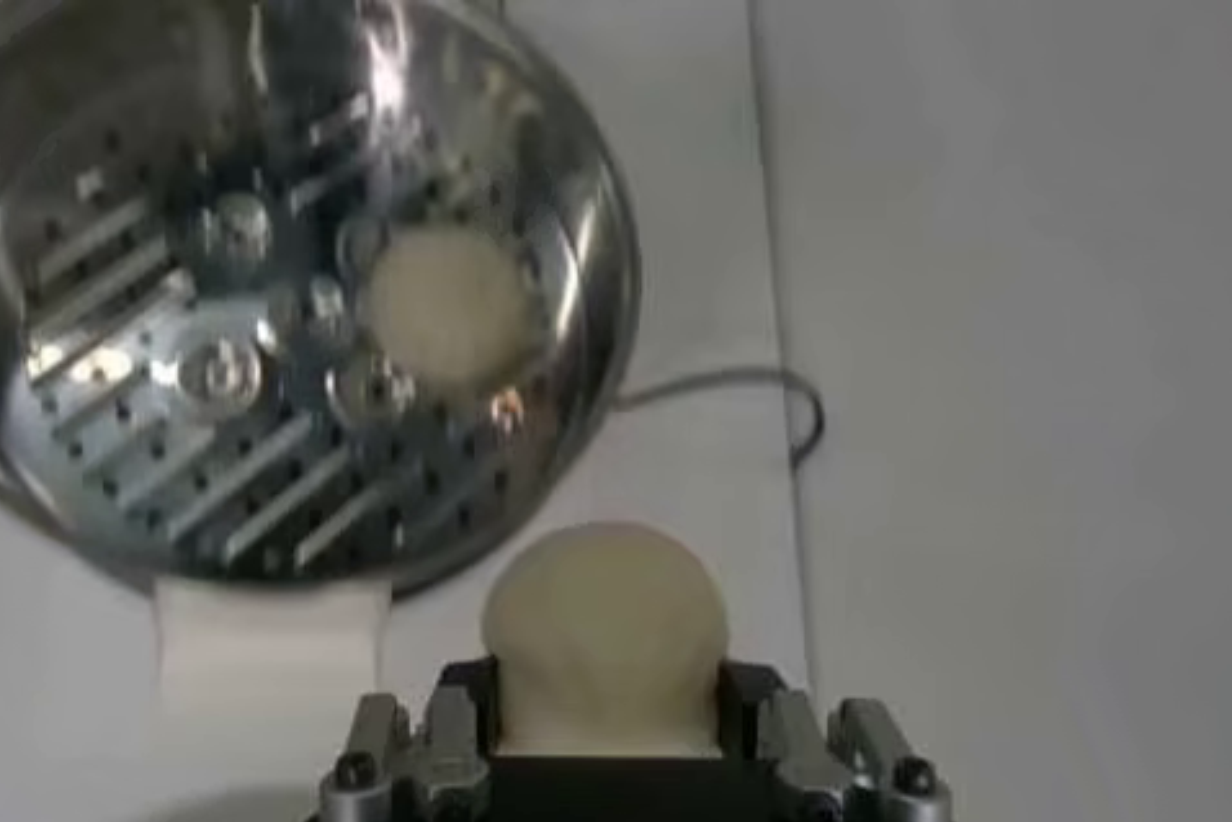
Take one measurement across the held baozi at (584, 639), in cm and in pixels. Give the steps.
Actual size ≈ 6.5 cm
Opposite edges: (483, 639), (728, 639)
Apparent size = 728 - 483 = 245 px
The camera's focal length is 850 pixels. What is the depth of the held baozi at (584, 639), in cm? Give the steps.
Distance = focal length · actual size / apparent size = 850 · 6.5 / 245 = 22.6 cm
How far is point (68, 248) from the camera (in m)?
0.396
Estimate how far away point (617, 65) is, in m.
0.683
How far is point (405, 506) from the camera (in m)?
0.403
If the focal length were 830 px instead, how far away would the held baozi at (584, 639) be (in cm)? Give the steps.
Distance = focal length · actual size / apparent size = 830 · 6.5 / 245 = 22.0 cm
